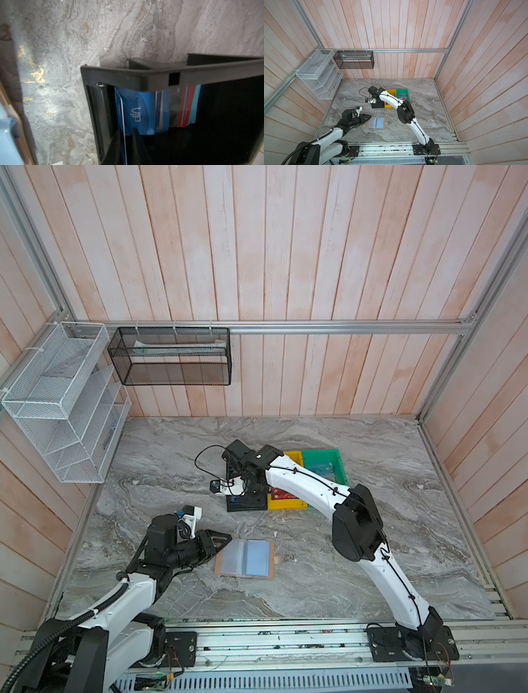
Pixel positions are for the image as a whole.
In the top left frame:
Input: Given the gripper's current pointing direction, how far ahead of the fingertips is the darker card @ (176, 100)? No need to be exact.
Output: 4 centimetres
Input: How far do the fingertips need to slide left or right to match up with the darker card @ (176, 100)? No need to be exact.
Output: Right 7 centimetres
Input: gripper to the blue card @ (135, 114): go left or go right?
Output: Right
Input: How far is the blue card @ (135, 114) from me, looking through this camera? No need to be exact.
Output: 12 centimetres
